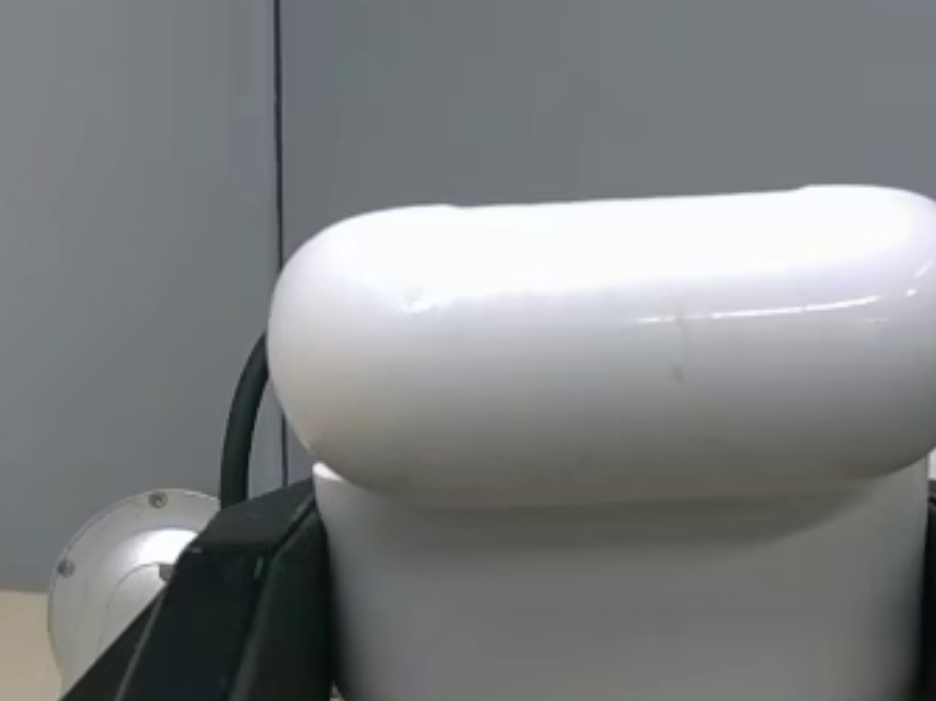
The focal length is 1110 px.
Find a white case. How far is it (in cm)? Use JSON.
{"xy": [627, 495], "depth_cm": 7.8}
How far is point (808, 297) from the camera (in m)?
0.072
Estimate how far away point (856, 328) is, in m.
0.072
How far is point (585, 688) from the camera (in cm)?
8.8
